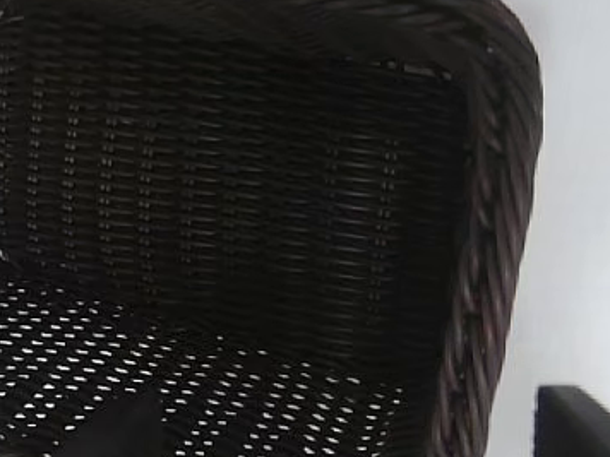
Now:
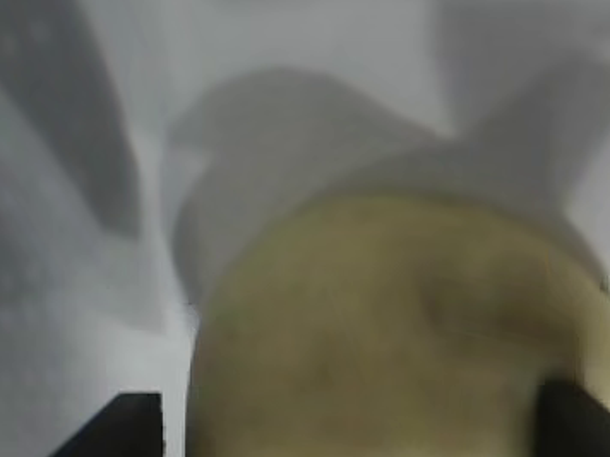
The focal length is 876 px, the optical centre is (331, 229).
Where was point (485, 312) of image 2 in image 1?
out of view
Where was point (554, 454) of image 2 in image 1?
on the gripper
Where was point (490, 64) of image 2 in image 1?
out of view
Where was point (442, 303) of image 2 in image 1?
out of view
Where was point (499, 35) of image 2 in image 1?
out of view
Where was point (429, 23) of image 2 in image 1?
out of view
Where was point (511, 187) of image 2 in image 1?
out of view
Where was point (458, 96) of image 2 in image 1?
out of view
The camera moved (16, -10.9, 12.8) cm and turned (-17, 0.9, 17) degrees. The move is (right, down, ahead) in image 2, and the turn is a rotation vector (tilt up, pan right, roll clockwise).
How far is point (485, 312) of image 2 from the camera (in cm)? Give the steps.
Same point in image 1: out of view, so can't triangulate
Depth by eye ≈ 11.3 cm
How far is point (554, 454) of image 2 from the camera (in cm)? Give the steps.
Same point in image 1: it moves with the camera, so can't triangulate
Depth by eye ≈ 11.0 cm
